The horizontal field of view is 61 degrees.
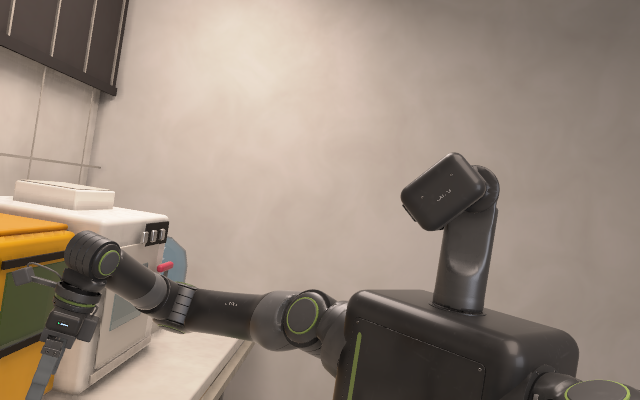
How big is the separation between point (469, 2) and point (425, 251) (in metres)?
1.461

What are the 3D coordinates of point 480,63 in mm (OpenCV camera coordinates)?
(926, -787, 3126)

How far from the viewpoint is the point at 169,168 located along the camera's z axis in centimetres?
322.3

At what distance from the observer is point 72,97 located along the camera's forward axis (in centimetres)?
294.7

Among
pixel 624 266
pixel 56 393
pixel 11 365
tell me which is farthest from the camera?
pixel 624 266

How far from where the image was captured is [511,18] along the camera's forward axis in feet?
10.227

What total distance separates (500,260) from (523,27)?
1.345 metres

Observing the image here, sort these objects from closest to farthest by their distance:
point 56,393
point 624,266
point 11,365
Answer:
point 11,365 → point 56,393 → point 624,266

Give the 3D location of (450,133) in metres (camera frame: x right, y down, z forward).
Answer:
(0.755, -0.385, 3.134)

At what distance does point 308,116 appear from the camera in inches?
125.15

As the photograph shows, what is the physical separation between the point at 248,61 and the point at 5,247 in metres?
2.124

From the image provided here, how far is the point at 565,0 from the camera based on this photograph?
3101 millimetres

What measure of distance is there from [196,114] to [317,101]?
722mm

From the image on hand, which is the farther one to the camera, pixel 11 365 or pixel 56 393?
pixel 56 393

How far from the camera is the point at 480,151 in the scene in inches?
123.02

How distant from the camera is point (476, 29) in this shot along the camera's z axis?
312.8 cm

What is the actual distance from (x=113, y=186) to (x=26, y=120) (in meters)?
0.746

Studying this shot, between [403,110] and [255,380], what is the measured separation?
1805mm

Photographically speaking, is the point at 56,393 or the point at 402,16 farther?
the point at 402,16

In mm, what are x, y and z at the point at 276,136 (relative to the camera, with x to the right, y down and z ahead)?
(-256, -374, 3189)

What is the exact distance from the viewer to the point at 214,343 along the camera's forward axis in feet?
7.985

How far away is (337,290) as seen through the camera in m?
3.167
